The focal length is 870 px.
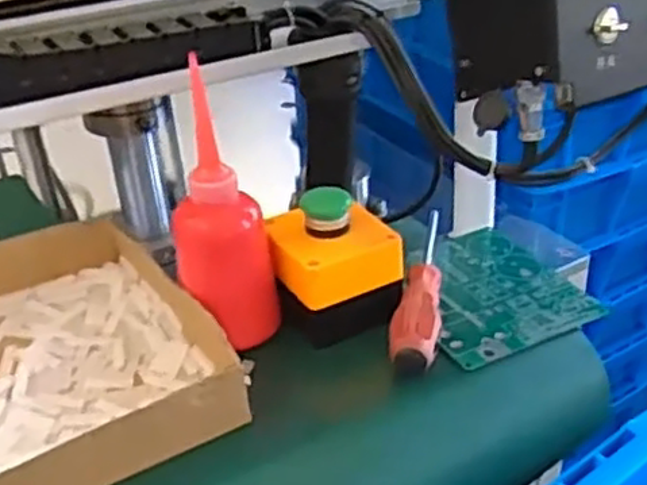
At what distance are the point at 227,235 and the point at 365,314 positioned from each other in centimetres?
10.9

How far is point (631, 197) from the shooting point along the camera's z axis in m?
1.13

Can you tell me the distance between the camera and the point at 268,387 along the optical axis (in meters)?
0.56

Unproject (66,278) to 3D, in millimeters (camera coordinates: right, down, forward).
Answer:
(-185, 28, 660)

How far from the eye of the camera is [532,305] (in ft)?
1.97

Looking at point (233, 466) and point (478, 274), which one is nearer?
point (233, 466)

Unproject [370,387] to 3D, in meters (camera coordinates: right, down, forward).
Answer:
(0.031, 0.094, 0.557)

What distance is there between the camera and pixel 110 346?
0.59 metres

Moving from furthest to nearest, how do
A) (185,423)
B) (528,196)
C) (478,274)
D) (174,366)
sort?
1. (528,196)
2. (478,274)
3. (174,366)
4. (185,423)

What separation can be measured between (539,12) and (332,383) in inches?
10.25

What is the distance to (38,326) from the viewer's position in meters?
0.61

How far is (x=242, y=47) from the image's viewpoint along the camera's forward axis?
25.28 inches

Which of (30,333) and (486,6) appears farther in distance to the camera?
(30,333)

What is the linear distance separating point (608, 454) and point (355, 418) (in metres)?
0.18

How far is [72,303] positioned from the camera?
633mm

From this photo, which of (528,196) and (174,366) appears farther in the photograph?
(528,196)

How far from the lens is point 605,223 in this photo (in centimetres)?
113.8

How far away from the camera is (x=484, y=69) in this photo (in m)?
0.55

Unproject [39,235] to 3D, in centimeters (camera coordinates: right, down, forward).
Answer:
(-20.5, -0.4, 66.3)

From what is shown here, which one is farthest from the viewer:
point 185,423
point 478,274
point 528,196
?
point 528,196

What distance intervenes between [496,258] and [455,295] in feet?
0.20

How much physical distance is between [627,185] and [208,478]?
0.79m
